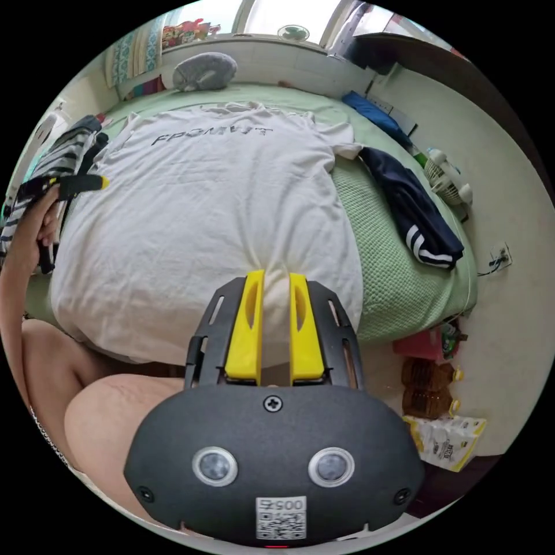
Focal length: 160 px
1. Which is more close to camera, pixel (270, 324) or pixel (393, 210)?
pixel (270, 324)
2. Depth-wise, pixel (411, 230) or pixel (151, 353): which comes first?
pixel (151, 353)
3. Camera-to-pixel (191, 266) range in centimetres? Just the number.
16.3
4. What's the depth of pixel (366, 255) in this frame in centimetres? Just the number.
21.2
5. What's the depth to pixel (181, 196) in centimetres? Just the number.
18.5
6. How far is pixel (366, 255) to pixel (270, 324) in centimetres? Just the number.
16.5
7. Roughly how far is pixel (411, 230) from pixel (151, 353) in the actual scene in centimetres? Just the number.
44.6
